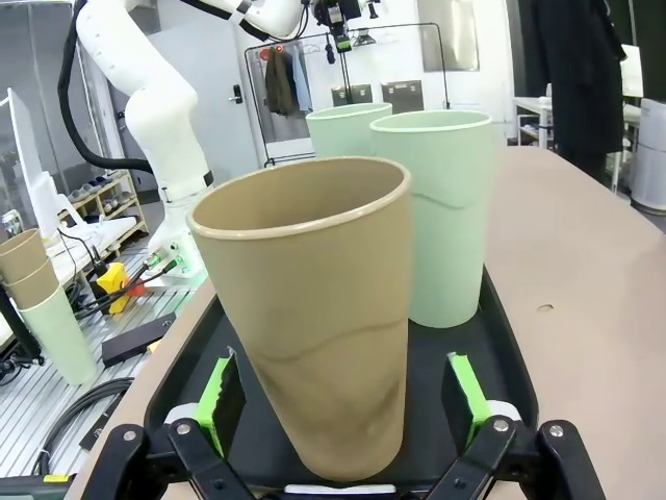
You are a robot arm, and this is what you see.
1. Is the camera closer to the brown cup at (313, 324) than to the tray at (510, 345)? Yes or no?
yes
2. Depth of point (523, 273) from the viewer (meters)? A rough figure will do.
0.34 meters
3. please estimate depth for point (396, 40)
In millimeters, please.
3364 millimeters
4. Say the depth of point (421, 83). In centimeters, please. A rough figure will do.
358 centimeters
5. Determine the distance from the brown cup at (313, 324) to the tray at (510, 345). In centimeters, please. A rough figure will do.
18 centimeters
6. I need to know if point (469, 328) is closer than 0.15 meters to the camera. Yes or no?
no
